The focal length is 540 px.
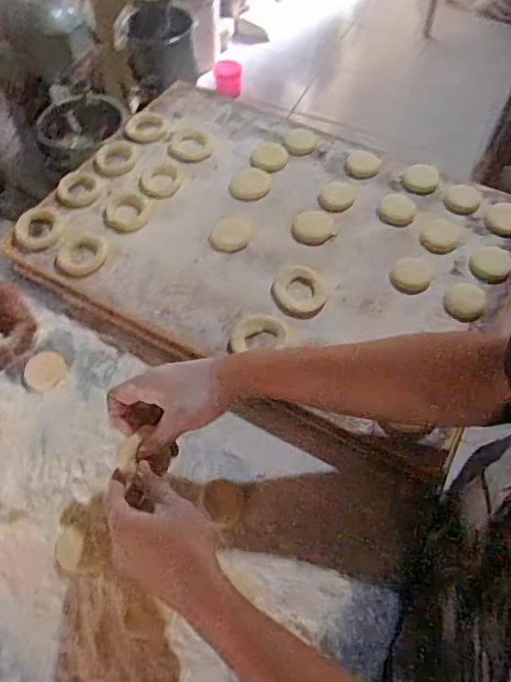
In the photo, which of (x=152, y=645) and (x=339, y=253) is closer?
(x=152, y=645)

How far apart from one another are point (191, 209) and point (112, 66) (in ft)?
4.824

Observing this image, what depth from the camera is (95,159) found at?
31.01 inches

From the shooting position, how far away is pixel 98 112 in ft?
6.282

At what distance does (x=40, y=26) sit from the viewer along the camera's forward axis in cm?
158.5

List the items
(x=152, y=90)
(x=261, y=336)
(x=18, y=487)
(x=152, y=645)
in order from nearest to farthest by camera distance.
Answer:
(x=152, y=645)
(x=18, y=487)
(x=261, y=336)
(x=152, y=90)

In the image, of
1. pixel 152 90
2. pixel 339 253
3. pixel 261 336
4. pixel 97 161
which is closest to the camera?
pixel 261 336

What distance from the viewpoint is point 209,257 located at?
702 mm

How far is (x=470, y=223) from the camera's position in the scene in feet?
2.392

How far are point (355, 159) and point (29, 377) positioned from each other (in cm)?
54.5

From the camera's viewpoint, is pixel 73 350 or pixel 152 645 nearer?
pixel 152 645

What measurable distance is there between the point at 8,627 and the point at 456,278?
617mm

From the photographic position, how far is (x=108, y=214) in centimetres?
74.3

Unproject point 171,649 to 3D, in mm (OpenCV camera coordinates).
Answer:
(-76, 282, 500)

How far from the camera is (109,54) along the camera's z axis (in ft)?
6.373

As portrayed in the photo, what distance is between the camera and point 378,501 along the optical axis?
563 mm

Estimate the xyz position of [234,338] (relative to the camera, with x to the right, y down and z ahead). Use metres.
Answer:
(-0.024, -0.003, 0.635)

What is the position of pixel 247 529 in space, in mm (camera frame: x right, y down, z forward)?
(-8, 191, 553)

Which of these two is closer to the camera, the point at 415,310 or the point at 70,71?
the point at 415,310

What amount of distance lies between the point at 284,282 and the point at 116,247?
0.231 meters

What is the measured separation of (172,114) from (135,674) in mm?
752

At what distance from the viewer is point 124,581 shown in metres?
0.521

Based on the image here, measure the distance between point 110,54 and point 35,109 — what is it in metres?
0.351
